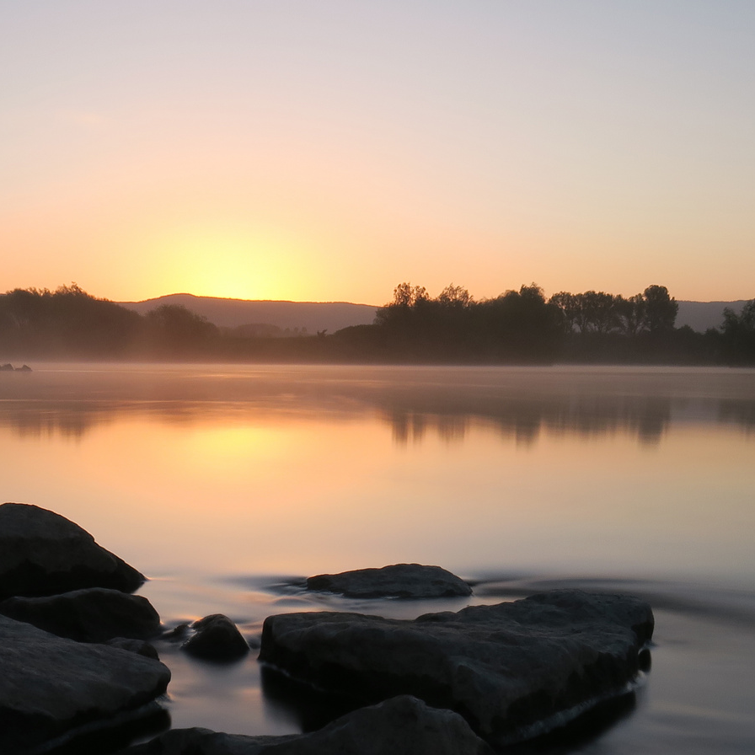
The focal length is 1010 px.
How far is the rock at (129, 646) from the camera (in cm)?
447.3
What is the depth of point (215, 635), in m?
4.688
